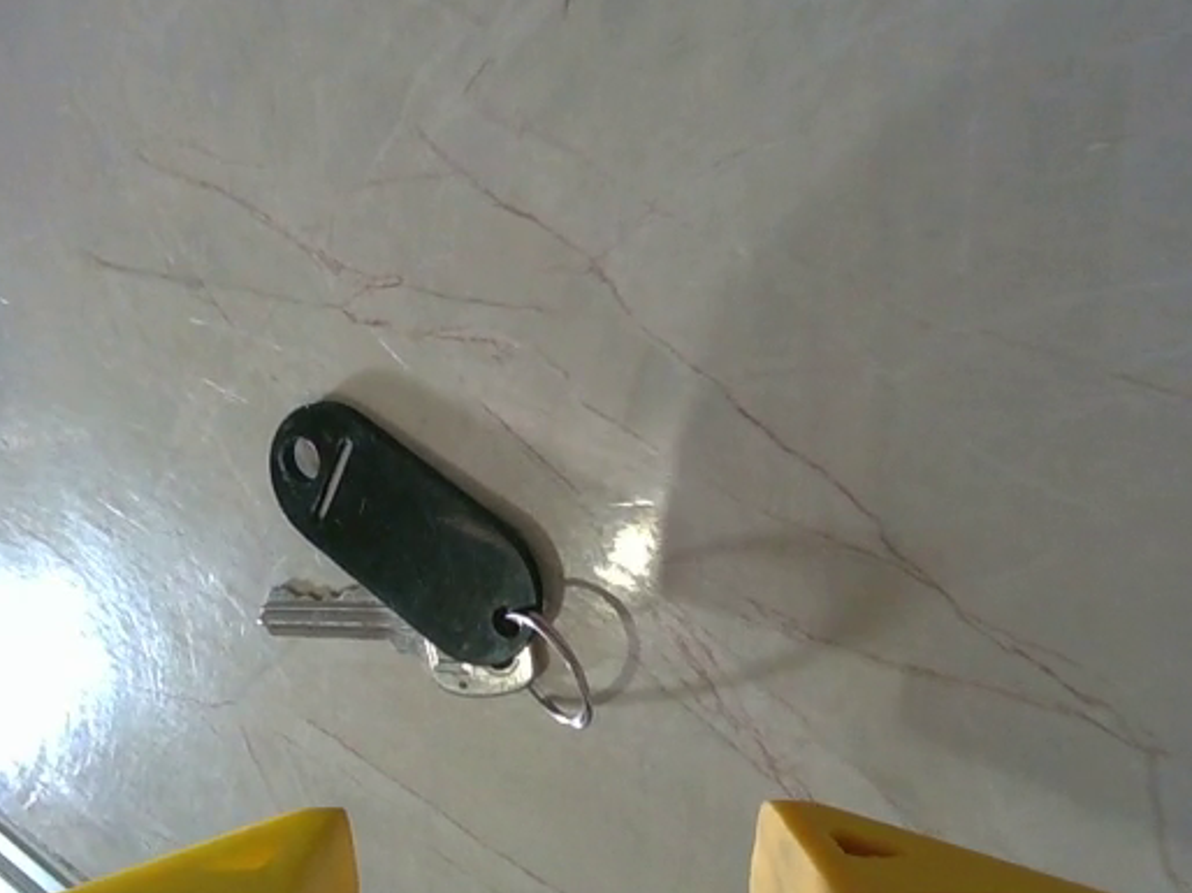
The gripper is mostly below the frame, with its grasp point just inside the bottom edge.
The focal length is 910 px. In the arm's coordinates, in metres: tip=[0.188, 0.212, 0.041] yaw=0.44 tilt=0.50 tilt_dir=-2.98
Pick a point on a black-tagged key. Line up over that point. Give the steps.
Black-tagged key: at (365, 499)
Spot straight below the gripper: (664, 707)
Gap right in the image ≈ -0.044 m
Gap up in the image ≈ 0.024 m
Image right, in the arm's axes = (cos(yaw), sin(yaw)) = (cos(0.44), sin(0.44)) = (0.905, 0.426)
Image up, in the arm's axes = (-sin(yaw), cos(yaw)) = (-0.426, 0.905)
Move = gap right × image right + gap up × image up = -0.044 × (0.905, 0.426) + 0.024 × (-0.426, 0.905) = (-0.050, 0.003) m
Target = tip + move = (0.188, 0.212) + (-0.050, 0.003) = (0.138, 0.215) m
Length of the move = √((-0.050)² + 0.003²) = 0.050 m
Already lined up (within 0.02 m)? 0.050 ≥ 0.02, so no
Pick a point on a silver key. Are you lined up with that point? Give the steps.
Silver key: at (298, 608)
Spot straight below the gripper: (664, 707)
Gap right in the image ≈ -0.062 m
Gap up in the image ≈ 0.002 m
Image right, in the arm's axes = (cos(yaw), sin(yaw)) = (cos(0.44), sin(0.44)) = (0.905, 0.426)
Image up, in the arm's axes = (-sin(yaw), cos(yaw)) = (-0.426, 0.905)
Move = gap right × image right + gap up × image up = -0.062 × (0.905, 0.426) + 0.002 × (-0.426, 0.905) = (-0.057, -0.025) m
Target = tip + move = (0.188, 0.212) + (-0.057, -0.025) = (0.131, 0.187) m
Length of the move = √((-0.057)² + (-0.025)²) = 0.062 m
Lined up (within 0.02 m)? 0.062 ≥ 0.02, so no
